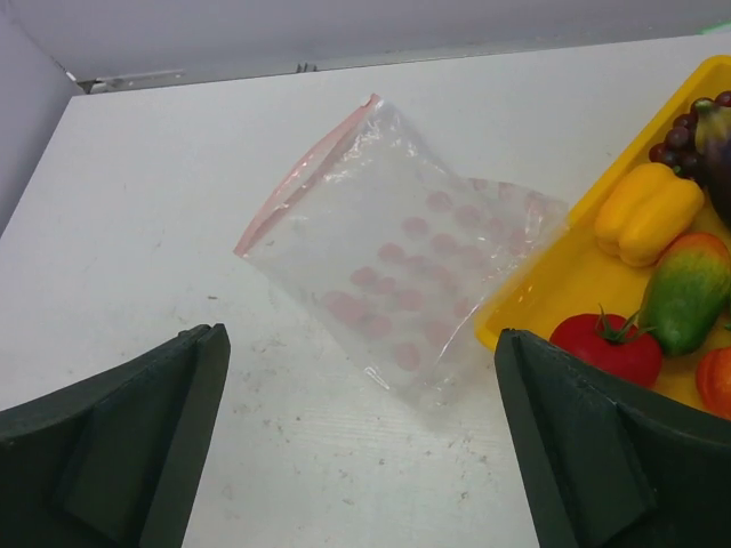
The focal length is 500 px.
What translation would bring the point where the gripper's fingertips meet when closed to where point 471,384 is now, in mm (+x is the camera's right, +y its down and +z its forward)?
(99, 84, 308)

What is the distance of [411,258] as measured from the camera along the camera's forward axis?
0.532 meters

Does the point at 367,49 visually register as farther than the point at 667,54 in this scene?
Yes

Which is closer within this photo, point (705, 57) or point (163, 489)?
point (163, 489)

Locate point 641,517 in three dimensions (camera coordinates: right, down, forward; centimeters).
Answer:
(4.0, 3.5, 7.1)

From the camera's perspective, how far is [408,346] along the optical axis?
1.606 ft

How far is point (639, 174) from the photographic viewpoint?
42.9 centimetres

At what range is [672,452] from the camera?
0.063m

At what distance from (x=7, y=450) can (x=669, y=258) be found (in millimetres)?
460

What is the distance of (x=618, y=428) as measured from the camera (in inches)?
3.03

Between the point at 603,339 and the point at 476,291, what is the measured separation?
0.141 m

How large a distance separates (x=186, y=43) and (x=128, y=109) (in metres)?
0.139

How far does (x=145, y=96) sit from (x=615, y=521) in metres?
0.875

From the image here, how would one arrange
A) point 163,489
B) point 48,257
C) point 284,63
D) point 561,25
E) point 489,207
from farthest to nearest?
point 284,63 → point 48,257 → point 561,25 → point 489,207 → point 163,489

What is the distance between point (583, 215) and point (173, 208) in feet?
1.654

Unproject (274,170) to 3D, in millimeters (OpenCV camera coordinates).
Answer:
(-117, -134, 642)

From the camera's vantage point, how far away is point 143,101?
786 millimetres

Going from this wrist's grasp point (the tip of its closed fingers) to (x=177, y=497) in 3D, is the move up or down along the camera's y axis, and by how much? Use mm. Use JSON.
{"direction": "down", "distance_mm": 33}

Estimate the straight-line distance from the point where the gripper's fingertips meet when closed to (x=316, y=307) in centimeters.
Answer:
39.1

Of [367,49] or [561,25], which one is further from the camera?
[367,49]

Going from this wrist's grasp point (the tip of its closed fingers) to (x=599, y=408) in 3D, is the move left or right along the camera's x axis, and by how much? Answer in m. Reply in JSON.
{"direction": "right", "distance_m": 0.042}

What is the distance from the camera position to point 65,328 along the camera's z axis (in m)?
0.620

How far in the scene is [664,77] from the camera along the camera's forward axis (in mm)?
548

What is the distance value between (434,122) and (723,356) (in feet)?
1.293

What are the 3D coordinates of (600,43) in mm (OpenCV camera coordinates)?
(296, -290, 615)

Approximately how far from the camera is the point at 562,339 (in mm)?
395

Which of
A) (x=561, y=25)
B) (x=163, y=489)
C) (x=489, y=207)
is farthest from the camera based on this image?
(x=561, y=25)
